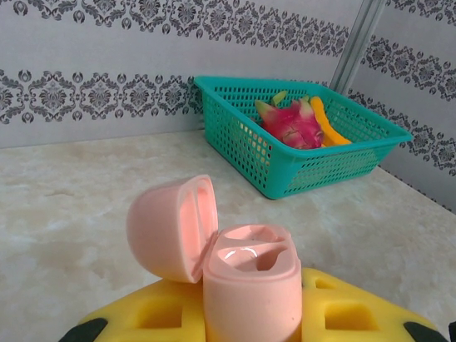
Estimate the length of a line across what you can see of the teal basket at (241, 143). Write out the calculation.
Real size ≈ 34.8 cm
Edge pixels: (205, 135), (397, 146)
Apparent size = sqrt((397 - 205)^2 + (146 - 135)^2) = 192 px
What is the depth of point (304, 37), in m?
0.68
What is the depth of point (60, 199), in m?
0.37
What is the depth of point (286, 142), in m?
0.53
